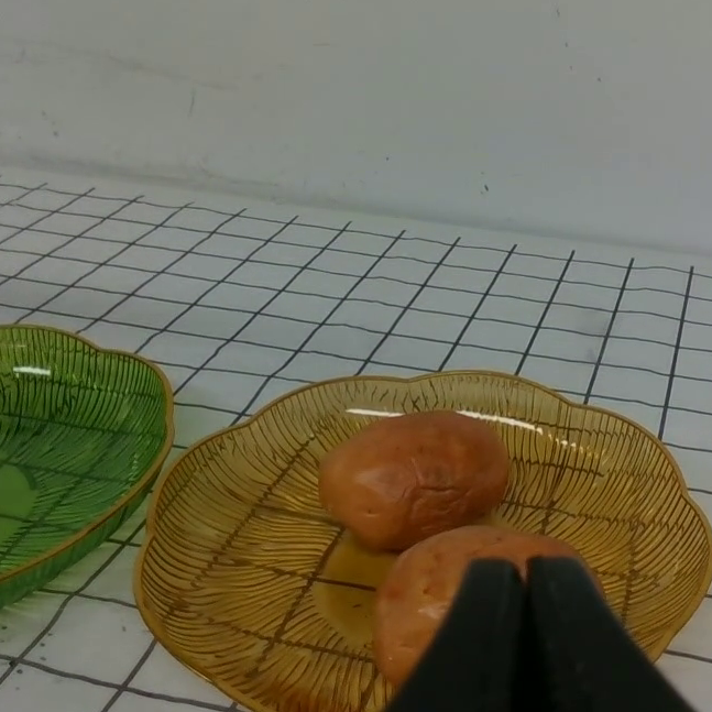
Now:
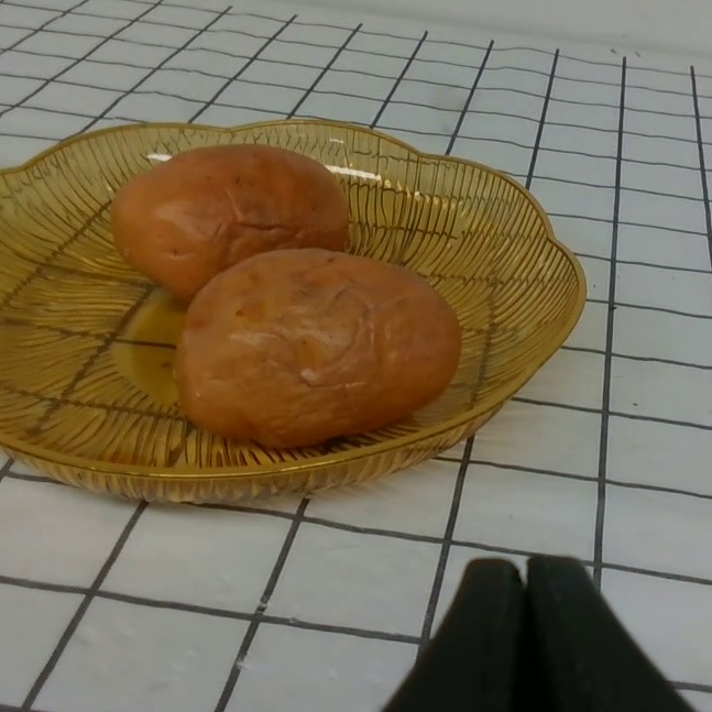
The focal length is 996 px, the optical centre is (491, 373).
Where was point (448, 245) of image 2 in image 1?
[594, 485]
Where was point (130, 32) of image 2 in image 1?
[321, 261]
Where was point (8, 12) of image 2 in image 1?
[220, 242]
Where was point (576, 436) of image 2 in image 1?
[707, 691]
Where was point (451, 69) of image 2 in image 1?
[595, 291]
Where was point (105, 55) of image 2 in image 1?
[301, 286]
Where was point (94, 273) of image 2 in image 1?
[297, 512]
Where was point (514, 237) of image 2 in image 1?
[652, 482]
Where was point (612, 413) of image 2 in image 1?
out of view
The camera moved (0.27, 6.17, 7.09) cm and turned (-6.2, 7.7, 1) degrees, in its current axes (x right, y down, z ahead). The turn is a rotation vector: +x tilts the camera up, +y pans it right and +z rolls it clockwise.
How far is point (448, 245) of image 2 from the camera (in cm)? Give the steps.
In image 1: (594, 485)
Lens distortion: small
With the camera's turn undone = (594, 485) rotated by (6.2, -7.7, -1) degrees = (460, 376)
Shift in y = 376 − 245 = 131 px
Pixels from centre = 376 − 373 = 3 px
Depth = (focal length × move down − pixels from centre × move ahead) ÷ shift = (996 × 6.17 − 3 × 7.09) ÷ 131 = (6145.32 − 21.27) ÷ 131 = 6124.05 ÷ 131 = 46.7 cm
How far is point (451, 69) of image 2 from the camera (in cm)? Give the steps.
In image 1: (595, 291)
Lens distortion: small
With the camera's turn undone = (595, 291) rotated by (6.2, -7.7, -1) degrees = (459, 181)
Shift in y = 181 − 69 = 112 px
Pixels from centre = 181 − 373 = -192 px
Depth = (focal length × move down − pixels from centre × move ahead) ÷ shift = (996 × 6.17 − (-192) × 7.09) ÷ 112 = (6145.32 − (-1361.28)) ÷ 112 = 7506.6 ÷ 112 = 67.0 cm
